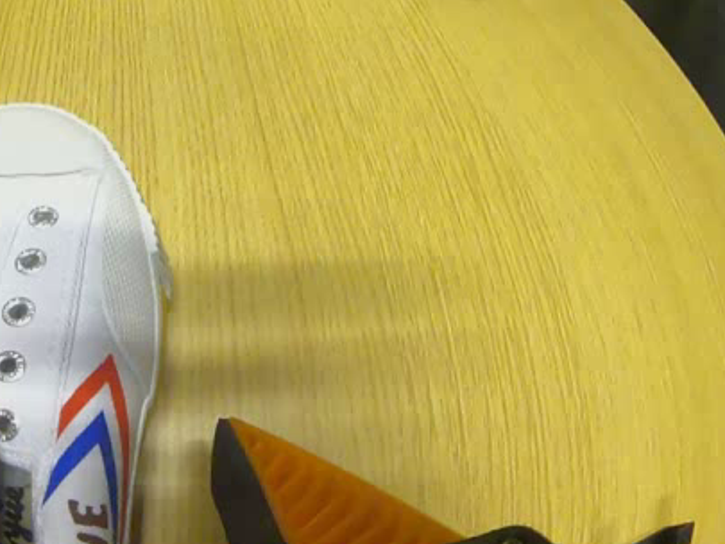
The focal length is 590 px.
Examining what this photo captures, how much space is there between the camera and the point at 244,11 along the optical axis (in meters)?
0.28

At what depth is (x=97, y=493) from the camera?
0.13m

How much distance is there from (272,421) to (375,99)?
173 mm

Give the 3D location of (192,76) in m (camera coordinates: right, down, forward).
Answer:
(-0.074, -0.104, 0.250)

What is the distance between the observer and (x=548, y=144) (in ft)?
0.97

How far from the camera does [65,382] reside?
13.4 cm

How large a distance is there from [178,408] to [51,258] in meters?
0.08

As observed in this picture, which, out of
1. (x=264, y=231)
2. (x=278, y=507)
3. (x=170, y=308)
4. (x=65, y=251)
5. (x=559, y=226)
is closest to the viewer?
(x=278, y=507)

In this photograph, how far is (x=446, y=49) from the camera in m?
0.31

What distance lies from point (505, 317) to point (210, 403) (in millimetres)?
124

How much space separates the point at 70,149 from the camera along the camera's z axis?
6.50 inches

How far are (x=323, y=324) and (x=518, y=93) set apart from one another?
0.622ft

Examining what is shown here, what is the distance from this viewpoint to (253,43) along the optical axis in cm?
27.0

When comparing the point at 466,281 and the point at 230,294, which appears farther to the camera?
the point at 466,281

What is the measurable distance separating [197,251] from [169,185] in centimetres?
3.5

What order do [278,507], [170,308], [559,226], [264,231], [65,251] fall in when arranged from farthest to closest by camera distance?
[559,226] → [264,231] → [170,308] → [65,251] → [278,507]

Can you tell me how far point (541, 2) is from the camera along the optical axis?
0.37 metres

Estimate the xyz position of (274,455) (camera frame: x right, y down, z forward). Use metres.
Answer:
(-0.018, 0.050, 0.135)

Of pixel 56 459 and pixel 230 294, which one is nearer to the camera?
pixel 56 459

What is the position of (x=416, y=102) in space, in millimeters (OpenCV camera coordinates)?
(31, -91, 279)

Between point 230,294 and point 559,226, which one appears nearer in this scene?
point 230,294

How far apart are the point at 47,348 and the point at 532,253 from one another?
0.20m

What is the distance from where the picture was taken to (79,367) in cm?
13.7
